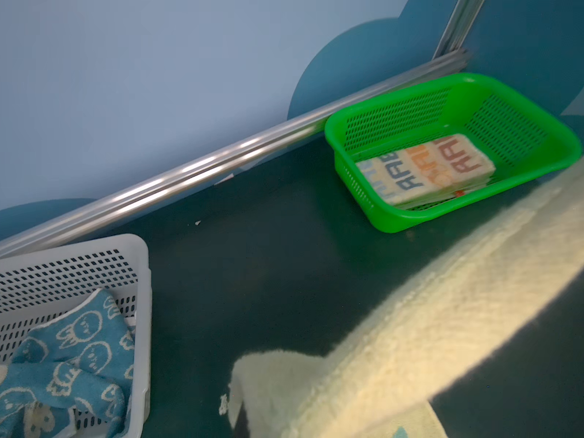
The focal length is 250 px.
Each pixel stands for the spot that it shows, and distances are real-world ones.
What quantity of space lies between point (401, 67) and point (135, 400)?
0.731m

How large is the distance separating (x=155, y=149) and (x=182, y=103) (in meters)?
0.090

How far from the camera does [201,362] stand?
33.8 centimetres

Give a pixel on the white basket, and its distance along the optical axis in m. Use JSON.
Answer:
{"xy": [142, 265], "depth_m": 0.306}

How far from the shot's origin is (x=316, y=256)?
440mm

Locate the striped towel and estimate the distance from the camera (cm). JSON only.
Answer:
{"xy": [427, 167], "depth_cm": 52.5}

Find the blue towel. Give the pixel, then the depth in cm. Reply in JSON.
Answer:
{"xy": [63, 360], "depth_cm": 30.4}

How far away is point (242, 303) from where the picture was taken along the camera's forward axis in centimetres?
38.8

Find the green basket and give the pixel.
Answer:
(564,136)

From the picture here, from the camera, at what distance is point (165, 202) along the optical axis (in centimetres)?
48.1

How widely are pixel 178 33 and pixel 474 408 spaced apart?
0.605 m

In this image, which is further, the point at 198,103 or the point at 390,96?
the point at 390,96

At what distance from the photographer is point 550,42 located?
0.519m

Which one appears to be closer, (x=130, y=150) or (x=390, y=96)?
(x=130, y=150)

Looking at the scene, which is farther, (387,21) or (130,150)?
(387,21)

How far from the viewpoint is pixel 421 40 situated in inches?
22.79

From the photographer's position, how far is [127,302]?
37.1 centimetres

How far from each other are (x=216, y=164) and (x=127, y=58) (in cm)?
18.5

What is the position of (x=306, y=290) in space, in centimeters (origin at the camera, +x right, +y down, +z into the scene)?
(2.2, 11.3, 40.6)

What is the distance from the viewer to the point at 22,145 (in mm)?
299

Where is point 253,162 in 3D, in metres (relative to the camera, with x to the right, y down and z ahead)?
(-0.089, -0.115, 0.550)
